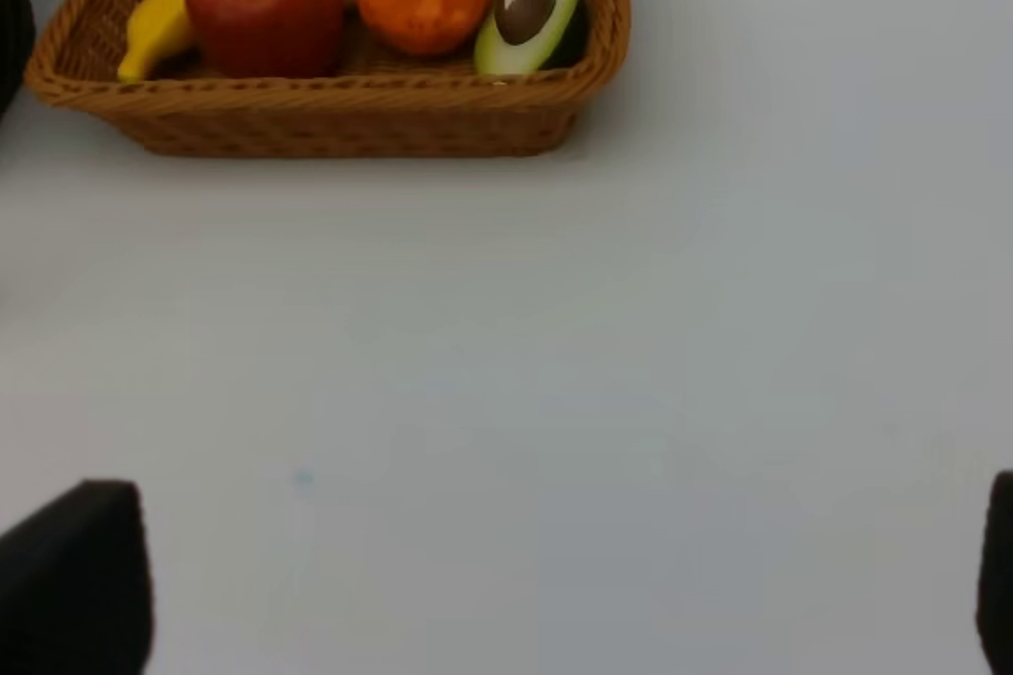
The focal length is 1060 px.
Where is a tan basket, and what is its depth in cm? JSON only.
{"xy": [326, 122], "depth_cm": 51.9}
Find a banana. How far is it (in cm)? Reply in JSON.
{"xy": [152, 25], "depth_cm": 55.7}
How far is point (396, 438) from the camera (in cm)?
44.1
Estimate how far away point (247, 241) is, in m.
0.53
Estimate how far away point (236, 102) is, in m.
0.49
